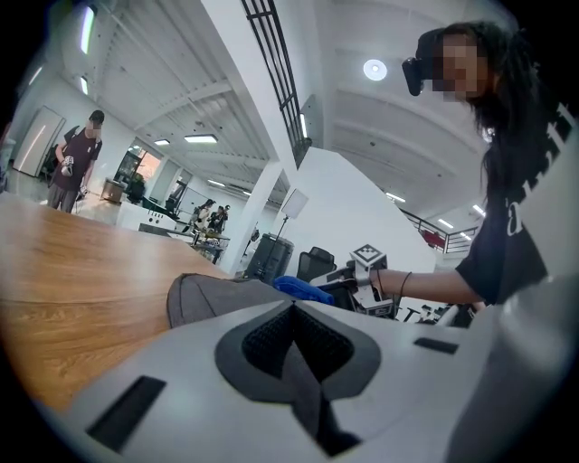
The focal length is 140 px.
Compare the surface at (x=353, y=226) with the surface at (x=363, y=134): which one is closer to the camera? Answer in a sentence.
The surface at (x=353, y=226) is closer.
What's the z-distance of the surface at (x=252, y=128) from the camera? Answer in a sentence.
It's about 6.9 feet away.
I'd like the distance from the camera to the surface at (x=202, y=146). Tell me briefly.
Around 10.8 feet.
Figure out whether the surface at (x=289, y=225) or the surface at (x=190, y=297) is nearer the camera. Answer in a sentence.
The surface at (x=190, y=297) is closer to the camera.
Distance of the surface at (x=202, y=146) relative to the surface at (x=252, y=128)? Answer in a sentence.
I'd say 8.0 feet.
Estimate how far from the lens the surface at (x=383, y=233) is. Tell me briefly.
9.0 feet or so.
